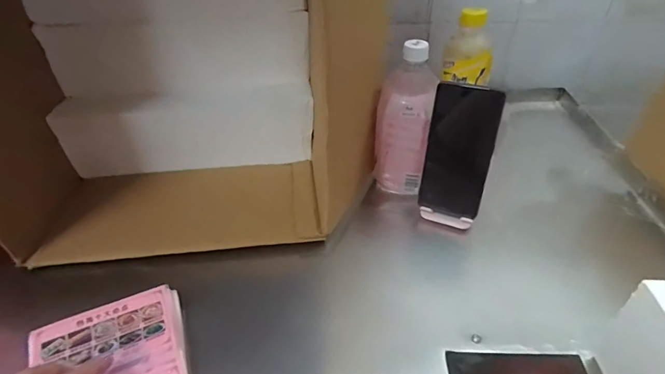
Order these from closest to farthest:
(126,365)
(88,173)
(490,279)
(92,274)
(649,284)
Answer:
1. (649,284)
2. (126,365)
3. (92,274)
4. (490,279)
5. (88,173)

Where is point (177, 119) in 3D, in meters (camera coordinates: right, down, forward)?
(-0.274, -0.119, 0.695)

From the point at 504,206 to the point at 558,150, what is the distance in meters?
0.179

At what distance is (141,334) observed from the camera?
377 mm

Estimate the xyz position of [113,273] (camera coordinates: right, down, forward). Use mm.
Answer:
(-261, 103, 469)

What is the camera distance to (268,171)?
2.035 feet

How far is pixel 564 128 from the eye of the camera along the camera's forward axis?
66.4 centimetres

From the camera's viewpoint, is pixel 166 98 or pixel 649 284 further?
pixel 166 98

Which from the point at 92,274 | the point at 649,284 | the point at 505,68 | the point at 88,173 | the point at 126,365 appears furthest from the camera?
the point at 505,68

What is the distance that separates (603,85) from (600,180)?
0.266 m

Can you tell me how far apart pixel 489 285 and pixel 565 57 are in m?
0.448

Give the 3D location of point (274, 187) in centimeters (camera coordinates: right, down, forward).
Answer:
(-9.3, 0.1, 63.5)

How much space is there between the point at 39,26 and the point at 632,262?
83.0cm

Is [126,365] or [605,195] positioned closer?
[126,365]

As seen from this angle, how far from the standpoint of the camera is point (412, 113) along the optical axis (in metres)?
0.479

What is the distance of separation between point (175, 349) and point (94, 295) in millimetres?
199

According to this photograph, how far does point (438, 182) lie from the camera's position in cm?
49.9

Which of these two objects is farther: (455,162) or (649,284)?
(455,162)

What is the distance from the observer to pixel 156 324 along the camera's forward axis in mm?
386

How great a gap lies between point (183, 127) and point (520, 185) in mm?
573

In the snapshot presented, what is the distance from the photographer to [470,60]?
1.722 ft

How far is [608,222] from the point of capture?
51.3 cm

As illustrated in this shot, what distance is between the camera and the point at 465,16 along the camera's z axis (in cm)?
51.5
